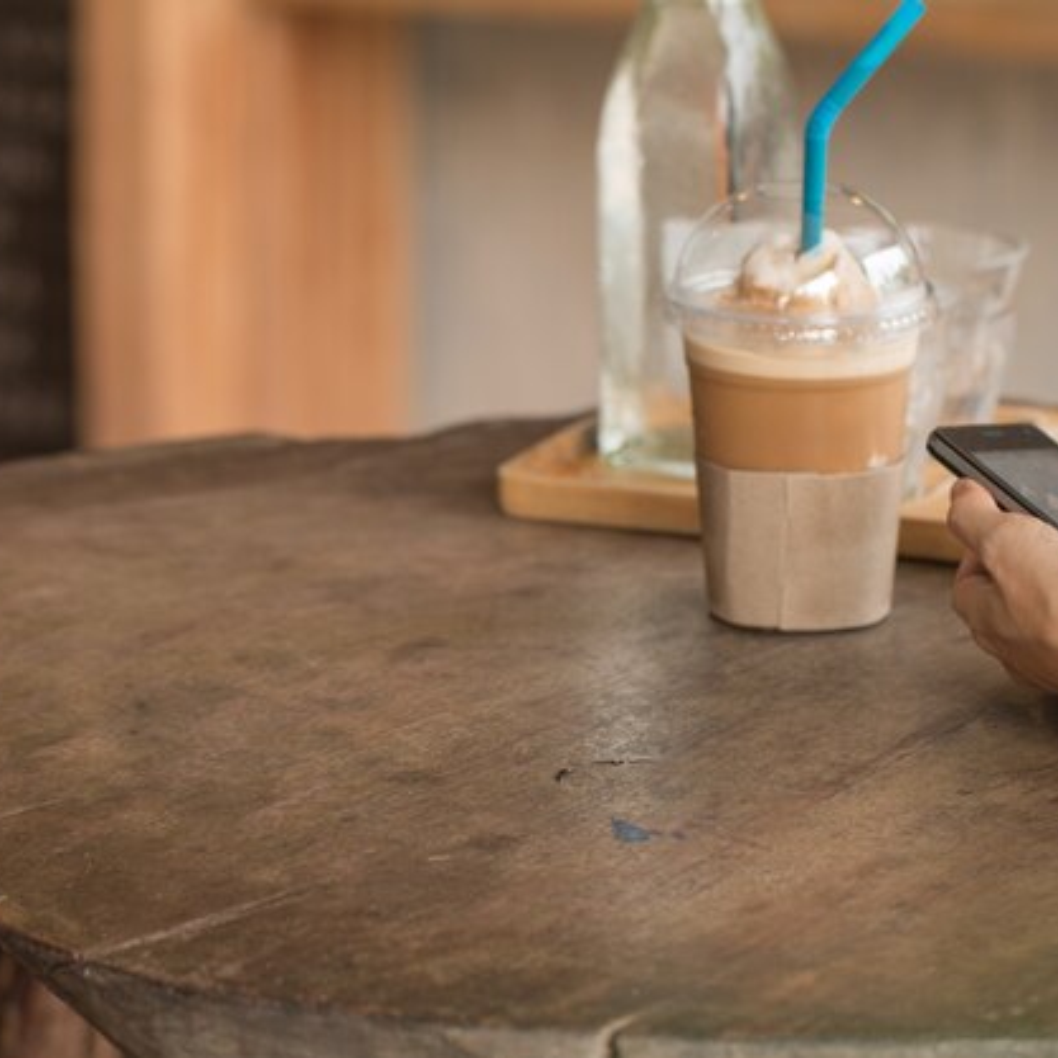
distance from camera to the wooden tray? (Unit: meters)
about 1.6m
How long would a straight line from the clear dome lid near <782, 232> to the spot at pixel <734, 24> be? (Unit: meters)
about 0.2m
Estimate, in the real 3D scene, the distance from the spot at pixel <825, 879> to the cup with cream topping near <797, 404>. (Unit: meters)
about 0.3m
